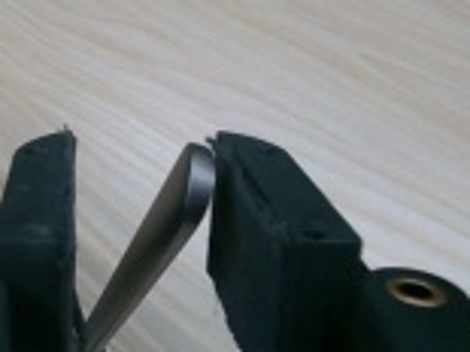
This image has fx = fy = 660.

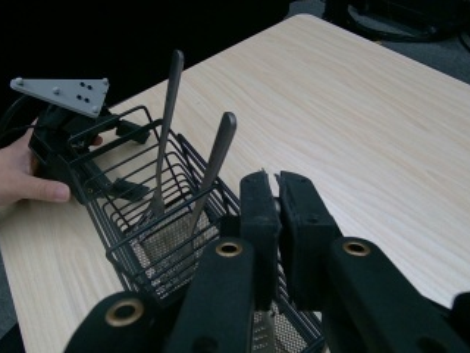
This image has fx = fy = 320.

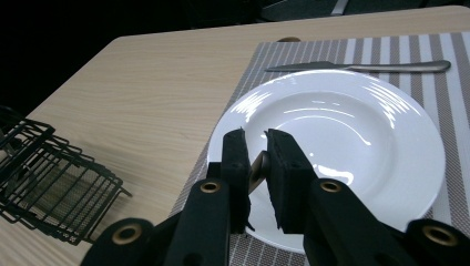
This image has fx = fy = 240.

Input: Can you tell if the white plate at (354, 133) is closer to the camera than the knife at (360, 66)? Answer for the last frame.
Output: Yep.
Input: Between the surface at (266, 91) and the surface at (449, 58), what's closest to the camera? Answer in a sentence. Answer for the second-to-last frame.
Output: Of the surface at (266, 91) and the surface at (449, 58), the one in front from the camera's view is the surface at (266, 91).
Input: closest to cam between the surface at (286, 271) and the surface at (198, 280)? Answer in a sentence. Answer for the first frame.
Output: For the surface at (286, 271) versus the surface at (198, 280), closer to the camera is the surface at (286, 271).
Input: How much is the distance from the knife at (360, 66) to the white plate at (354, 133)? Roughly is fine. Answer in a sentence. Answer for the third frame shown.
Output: As the crow flies, the knife at (360, 66) to the white plate at (354, 133) is 11 cm.
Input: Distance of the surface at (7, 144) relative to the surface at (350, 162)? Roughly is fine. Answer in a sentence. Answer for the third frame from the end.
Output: The distance separating the surface at (350, 162) and the surface at (7, 144) is roughly 18 cm.
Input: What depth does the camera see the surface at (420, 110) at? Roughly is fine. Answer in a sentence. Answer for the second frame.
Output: The surface at (420, 110) lies at roughly 41 cm from the camera.
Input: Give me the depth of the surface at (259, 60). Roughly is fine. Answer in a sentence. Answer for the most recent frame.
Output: From the lens, the surface at (259, 60) is about 41 cm away.
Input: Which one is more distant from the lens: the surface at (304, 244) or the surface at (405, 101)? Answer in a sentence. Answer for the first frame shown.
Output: For the surface at (304, 244) versus the surface at (405, 101), the deeper object is the surface at (405, 101).
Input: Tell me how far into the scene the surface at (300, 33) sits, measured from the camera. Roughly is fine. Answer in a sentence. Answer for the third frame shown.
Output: The camera sees the surface at (300, 33) at a depth of 43 cm.
